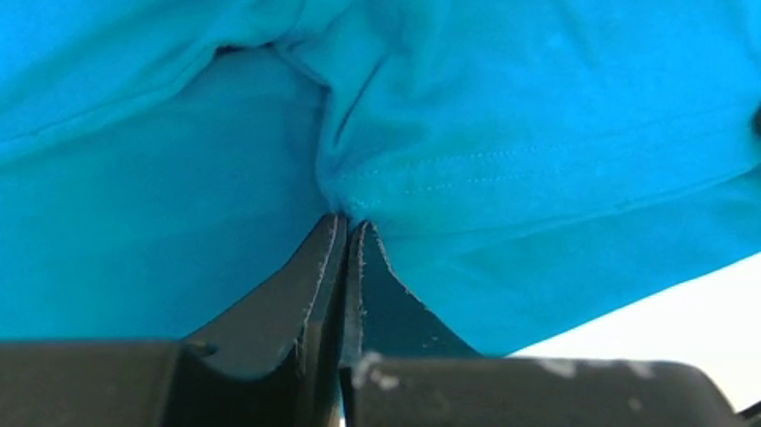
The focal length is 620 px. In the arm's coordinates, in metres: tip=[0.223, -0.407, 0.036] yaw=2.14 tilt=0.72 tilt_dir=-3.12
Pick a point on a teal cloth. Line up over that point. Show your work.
Teal cloth: pixel (489, 18)
Spot straight below the gripper: (326, 214)
Error right in the picture ≈ 0.043 m
Error up in the picture ≈ 0.050 m
Picture right, in the arm's axes = (cos(yaw), sin(yaw)) = (cos(2.14), sin(2.14)) = (-0.539, 0.842)
Picture up, in the arm's axes = (-sin(yaw), cos(yaw)) = (-0.842, -0.539)
Move = error right × picture right + error up × picture up = 0.043 × (-0.539, 0.842) + 0.050 × (-0.842, -0.539) = (-0.065, 0.009) m
New position = tip + move = (0.223, -0.407) + (-0.065, 0.009) = (0.158, -0.398) m
Length of the move = √((-0.065)² + 0.009²) = 0.066 m
Lined up before moving (within 0.02 m)? 0.066 ≥ 0.02, so no
